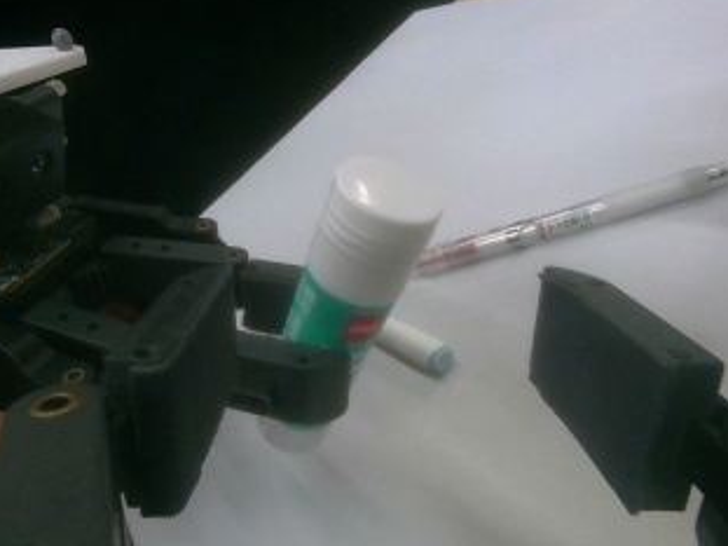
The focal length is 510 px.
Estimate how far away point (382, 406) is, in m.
0.220
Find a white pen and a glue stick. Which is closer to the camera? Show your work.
White pen: pixel (691, 181), depth: about 20.8 cm
Glue stick: pixel (382, 212), depth: about 10.7 cm
Depths: 10.7 < 20.8
Answer: glue stick
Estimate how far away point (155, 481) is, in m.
0.073
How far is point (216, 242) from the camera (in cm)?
17.8
